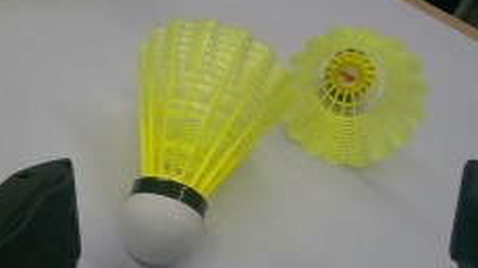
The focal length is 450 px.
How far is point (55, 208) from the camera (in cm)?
8.1
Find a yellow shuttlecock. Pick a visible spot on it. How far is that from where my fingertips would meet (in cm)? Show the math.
Where the fingertips would meet: pixel (261, 177), depth: about 11.2 cm
Yellow shuttlecock: pixel (213, 79), depth: about 16.1 cm
Ahead = object depth - fingertip depth = 16.1 - 11.2 = 4.9 cm
Right of the fingertips: about -1.3 cm
Down from the fingertips: about -3.2 cm
Straight-line distance = sqrt(ahead^2 + right^2 + down^2) = sqrt(4.9^2 + (-1.3)^2 + (-3.2)^2) = 6.0 cm
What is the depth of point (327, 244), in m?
0.18
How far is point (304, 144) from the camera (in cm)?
22.1
